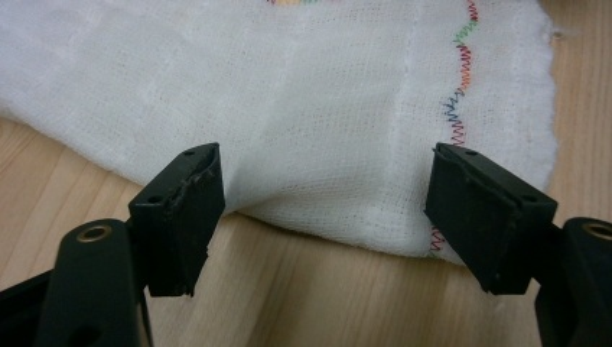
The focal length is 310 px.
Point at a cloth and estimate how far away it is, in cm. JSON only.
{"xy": [303, 109], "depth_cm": 11.5}
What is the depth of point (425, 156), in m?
0.10
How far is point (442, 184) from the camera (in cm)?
8.5
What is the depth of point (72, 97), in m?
0.13
